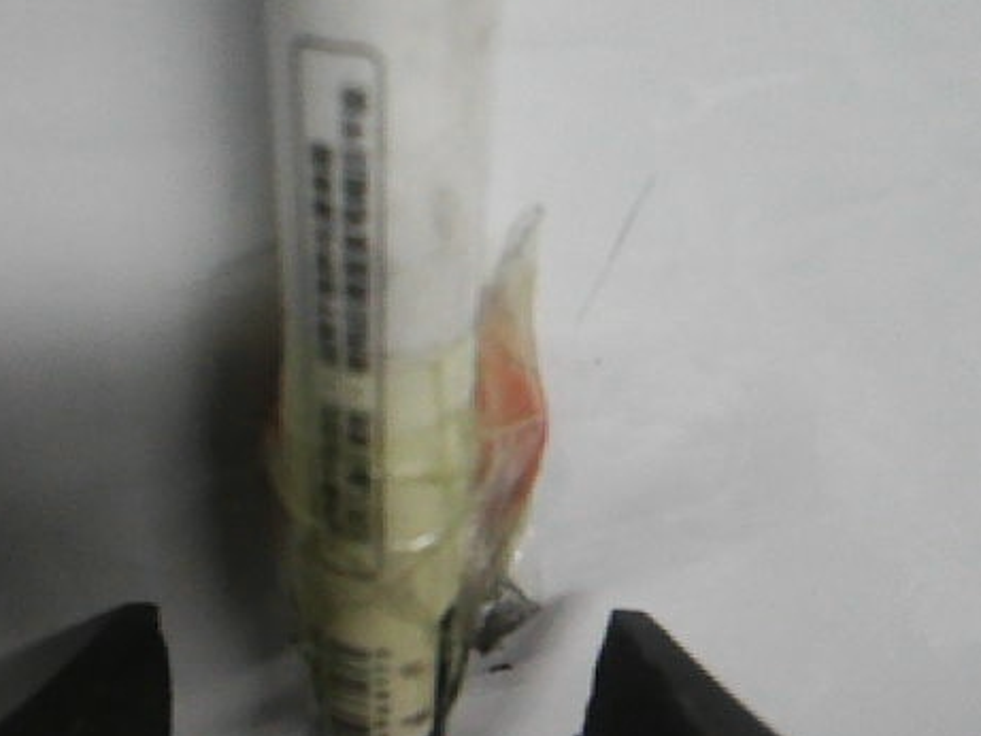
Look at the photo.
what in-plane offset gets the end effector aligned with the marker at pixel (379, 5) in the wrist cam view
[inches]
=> left by 0.0 in; up by 2.8 in
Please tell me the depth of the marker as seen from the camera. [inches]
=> around 2.5 in
